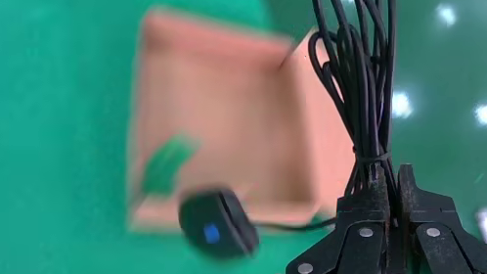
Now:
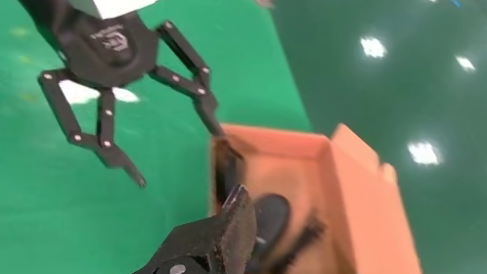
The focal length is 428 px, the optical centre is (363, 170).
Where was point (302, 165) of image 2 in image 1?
[255, 79]
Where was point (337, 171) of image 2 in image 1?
[297, 87]
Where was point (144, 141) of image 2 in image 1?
[42, 26]
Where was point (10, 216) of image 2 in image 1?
out of view
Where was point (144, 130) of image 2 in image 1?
[43, 13]
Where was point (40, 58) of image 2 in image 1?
out of view
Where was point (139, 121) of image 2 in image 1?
[36, 1]
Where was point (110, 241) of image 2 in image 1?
out of view
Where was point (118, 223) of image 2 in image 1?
out of view
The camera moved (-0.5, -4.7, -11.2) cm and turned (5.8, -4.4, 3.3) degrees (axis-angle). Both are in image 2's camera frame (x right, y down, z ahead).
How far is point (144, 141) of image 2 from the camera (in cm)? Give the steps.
Same point in image 1: (42, 26)
Lens distortion: too large to triangulate
Estimated depth ≈ 60.8 cm
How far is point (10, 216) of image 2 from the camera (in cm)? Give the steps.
Same point in image 1: out of view, so can't triangulate
Estimated depth ≈ 47.3 cm
